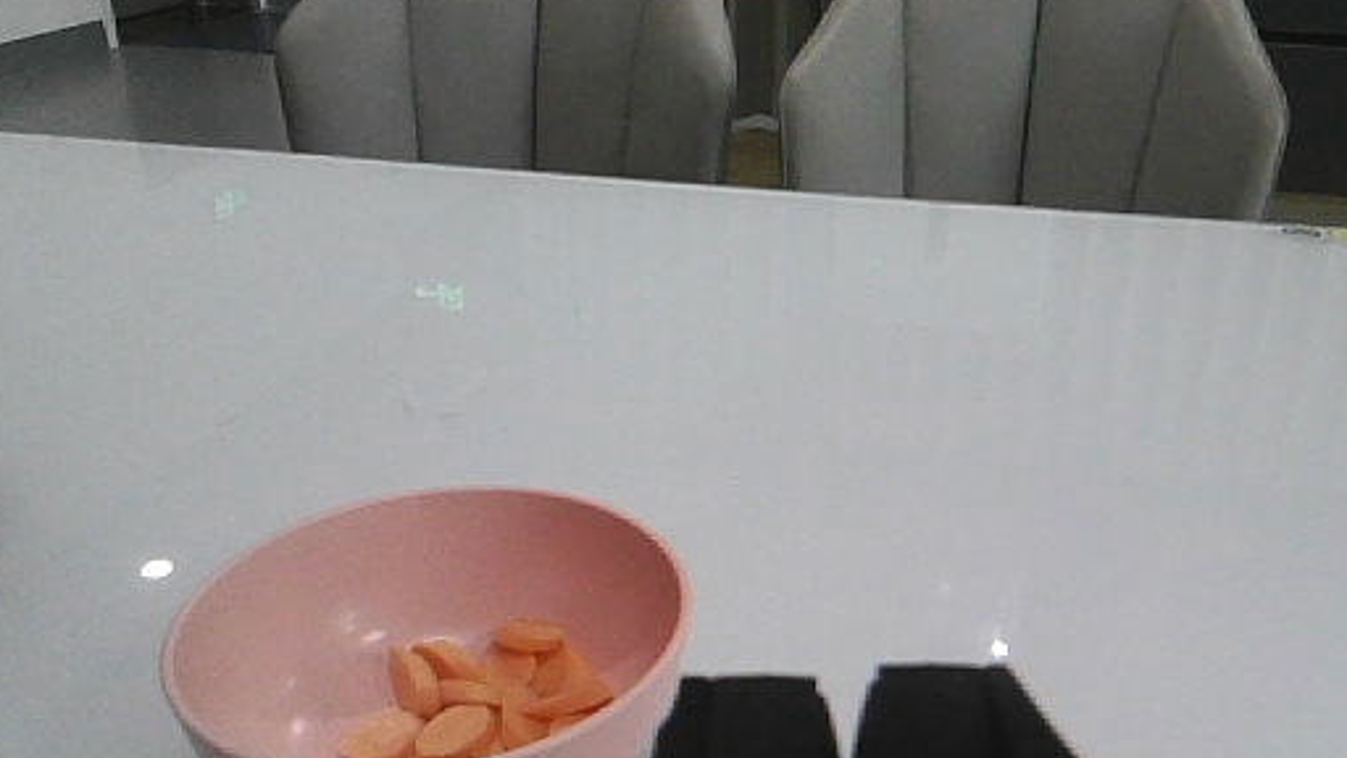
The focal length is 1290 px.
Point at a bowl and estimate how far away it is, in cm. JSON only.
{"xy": [277, 648], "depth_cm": 37.3}
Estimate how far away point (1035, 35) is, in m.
1.27
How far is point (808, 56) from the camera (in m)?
1.22
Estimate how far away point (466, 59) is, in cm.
135.2
